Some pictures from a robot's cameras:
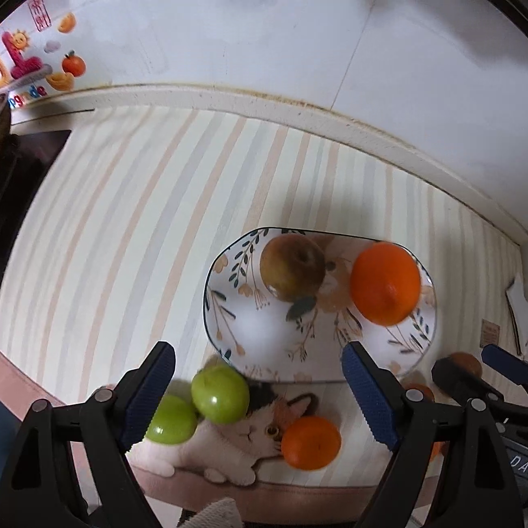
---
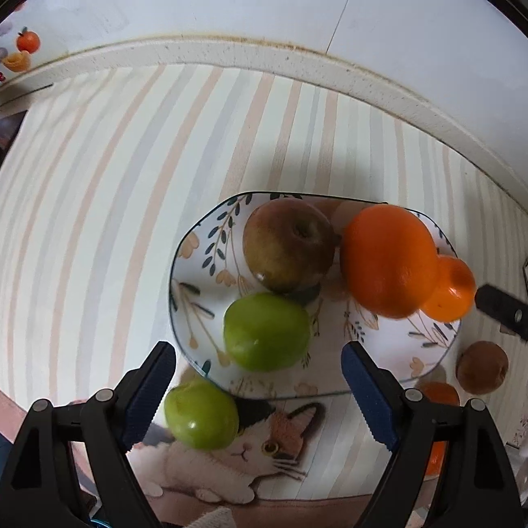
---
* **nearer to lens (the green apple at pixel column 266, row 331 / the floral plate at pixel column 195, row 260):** The green apple
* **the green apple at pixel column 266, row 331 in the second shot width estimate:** 2.2 in
